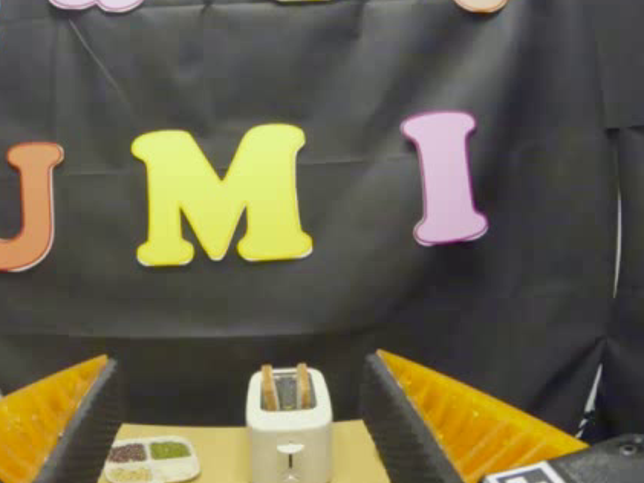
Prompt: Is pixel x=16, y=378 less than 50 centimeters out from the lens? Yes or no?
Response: No

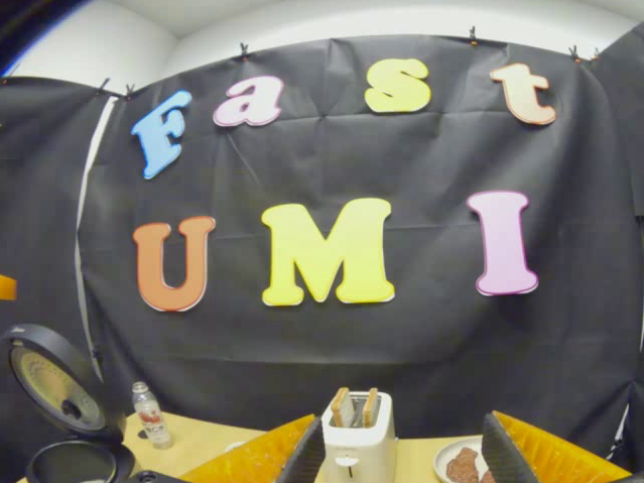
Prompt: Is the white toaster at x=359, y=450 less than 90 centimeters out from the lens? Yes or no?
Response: Yes

